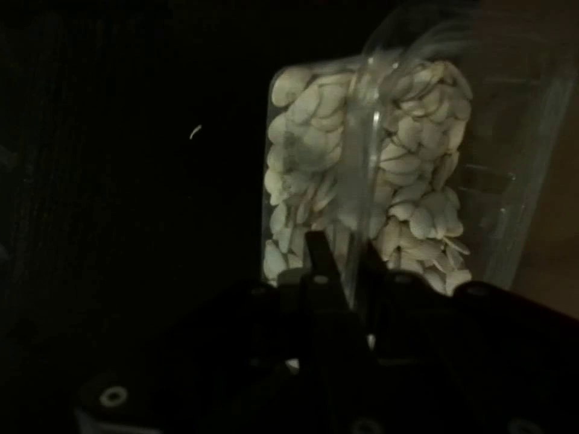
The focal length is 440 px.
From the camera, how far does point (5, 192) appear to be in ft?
0.909

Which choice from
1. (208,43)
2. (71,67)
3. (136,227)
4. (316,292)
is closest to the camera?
(316,292)

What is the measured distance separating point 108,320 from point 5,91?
0.592 feet

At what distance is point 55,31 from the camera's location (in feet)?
0.850

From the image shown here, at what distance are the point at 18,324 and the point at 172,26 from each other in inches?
9.42

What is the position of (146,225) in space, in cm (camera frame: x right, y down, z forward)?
(-10.7, 0.6, 32.4)

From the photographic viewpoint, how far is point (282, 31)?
316 millimetres

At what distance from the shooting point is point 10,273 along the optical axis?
0.296 meters

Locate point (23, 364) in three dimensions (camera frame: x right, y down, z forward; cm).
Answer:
(-20.3, 11.3, 32.2)

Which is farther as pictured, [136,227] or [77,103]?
[136,227]

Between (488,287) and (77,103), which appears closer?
(488,287)

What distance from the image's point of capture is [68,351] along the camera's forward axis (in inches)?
13.14

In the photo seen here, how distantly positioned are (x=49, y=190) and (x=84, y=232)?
0.127 ft

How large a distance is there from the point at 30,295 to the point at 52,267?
0.087ft

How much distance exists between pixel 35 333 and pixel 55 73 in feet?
0.622

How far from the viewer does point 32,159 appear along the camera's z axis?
27.7cm

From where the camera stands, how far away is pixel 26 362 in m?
0.323

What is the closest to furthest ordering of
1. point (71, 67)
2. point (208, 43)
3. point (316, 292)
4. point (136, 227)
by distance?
point (316, 292) → point (71, 67) → point (208, 43) → point (136, 227)

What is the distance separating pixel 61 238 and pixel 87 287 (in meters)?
0.044

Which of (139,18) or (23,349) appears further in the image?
(23,349)

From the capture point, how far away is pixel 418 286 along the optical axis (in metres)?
0.129

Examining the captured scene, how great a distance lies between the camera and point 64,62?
26.6 centimetres

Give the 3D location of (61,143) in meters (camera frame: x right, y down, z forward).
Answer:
(-0.150, -0.048, 0.281)
